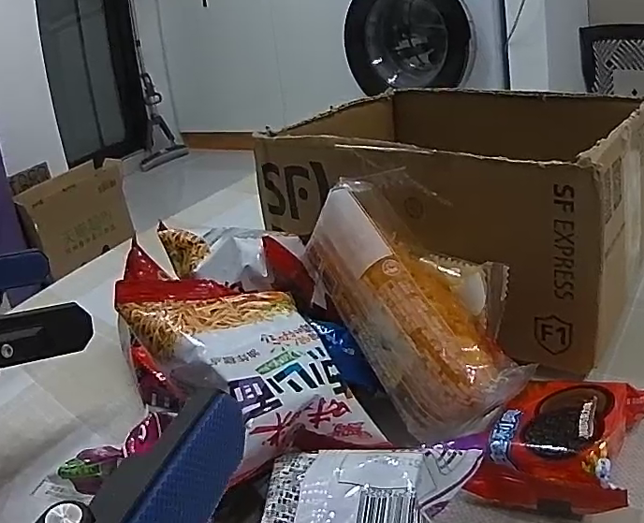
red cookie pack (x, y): (566, 431)
